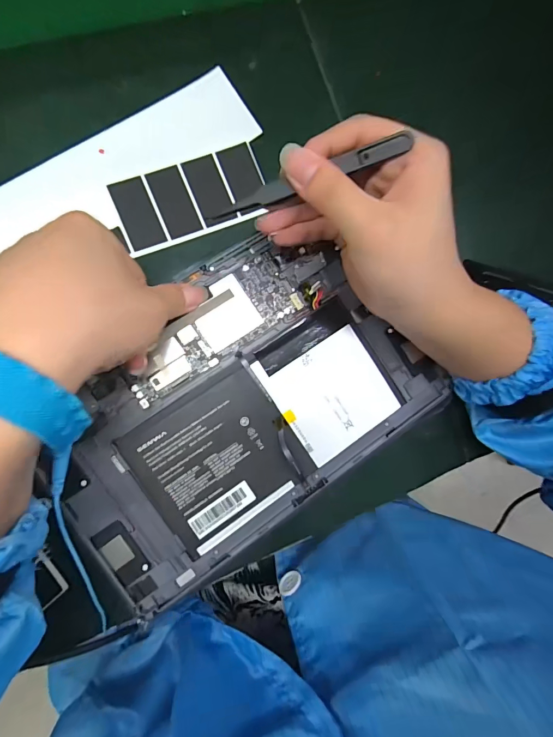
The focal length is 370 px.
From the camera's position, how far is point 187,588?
0.236m

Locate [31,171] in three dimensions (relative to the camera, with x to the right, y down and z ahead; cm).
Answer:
(-16.6, -13.3, 25.1)

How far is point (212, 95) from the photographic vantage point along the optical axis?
27.0 cm

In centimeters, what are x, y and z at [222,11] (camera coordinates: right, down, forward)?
(-4.1, -26.8, 27.9)

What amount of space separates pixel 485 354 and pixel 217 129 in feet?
0.796

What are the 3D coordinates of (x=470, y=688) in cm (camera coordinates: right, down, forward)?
(9.8, 16.2, 18.8)

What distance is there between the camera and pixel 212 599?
0.329m

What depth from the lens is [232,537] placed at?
239 mm

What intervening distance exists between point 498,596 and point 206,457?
7.79 inches

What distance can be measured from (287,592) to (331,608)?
0.137ft

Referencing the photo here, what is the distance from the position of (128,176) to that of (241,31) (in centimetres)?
14.0

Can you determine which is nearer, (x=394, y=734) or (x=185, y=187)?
(x=394, y=734)

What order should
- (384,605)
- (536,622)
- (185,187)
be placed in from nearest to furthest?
1. (536,622)
2. (384,605)
3. (185,187)

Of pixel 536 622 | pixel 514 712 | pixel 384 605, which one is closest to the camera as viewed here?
pixel 514 712

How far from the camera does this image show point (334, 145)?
190 millimetres

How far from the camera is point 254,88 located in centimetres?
27.6

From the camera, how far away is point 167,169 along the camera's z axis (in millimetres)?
267

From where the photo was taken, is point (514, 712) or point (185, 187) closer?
point (514, 712)

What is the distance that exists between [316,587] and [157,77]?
0.392 metres

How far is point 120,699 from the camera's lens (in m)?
0.273

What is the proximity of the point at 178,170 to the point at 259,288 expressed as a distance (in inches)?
4.28

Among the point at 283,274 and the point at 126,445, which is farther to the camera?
the point at 283,274

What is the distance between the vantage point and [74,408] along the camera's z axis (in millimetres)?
147
